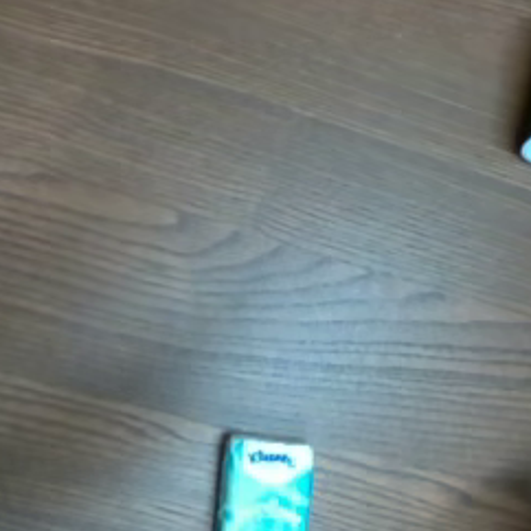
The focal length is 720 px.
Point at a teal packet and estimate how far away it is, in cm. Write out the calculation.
Location: (266, 492)
Edge pixels: (219, 500), (307, 507)
Span in the image = sqrt((307 - 219)^2 + (507 - 500)^2) = 88 px
True span ≈ 5.2 cm
Distance = focal length * true span / span in the image = 720 * 5.2 / 88 = 42.5 cm
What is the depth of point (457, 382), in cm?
48.7
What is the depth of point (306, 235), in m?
0.469
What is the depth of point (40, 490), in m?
0.413
